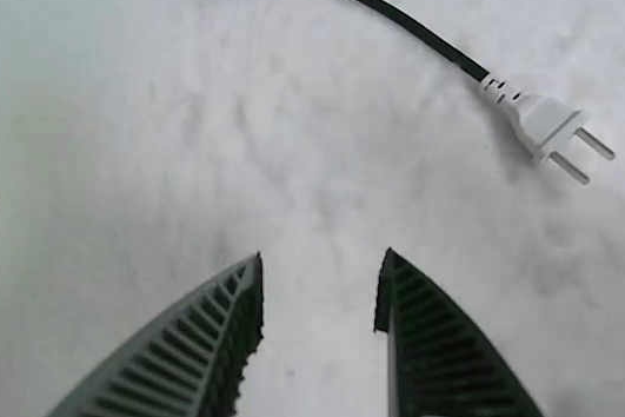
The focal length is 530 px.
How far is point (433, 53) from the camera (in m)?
0.217
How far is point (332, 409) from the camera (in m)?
0.184
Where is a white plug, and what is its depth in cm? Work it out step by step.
Position in the image: (545, 124)
Edges: (521, 141), (568, 106)
Apparent size = sqrt((568 - 521)**2 + (141 - 106)**2) = 59 px
Physical size ~ 2.0 cm
Depth = focal length * physical size / apparent size = 530 * 2.0 / 59 = 18.0 cm
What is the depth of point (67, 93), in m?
0.236
